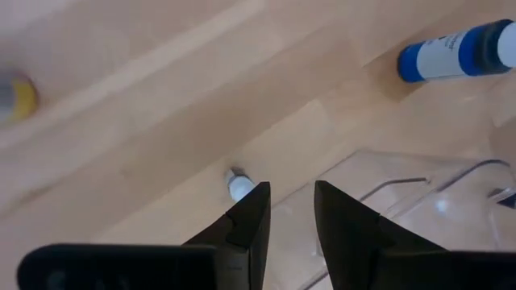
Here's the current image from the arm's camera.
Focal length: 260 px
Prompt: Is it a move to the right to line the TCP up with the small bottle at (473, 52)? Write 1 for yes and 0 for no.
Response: 1

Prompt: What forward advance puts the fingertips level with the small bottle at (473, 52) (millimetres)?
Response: 109 millimetres.

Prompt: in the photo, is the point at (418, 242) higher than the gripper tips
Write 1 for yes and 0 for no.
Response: 0.

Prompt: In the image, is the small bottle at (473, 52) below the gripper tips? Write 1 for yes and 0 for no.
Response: 0.

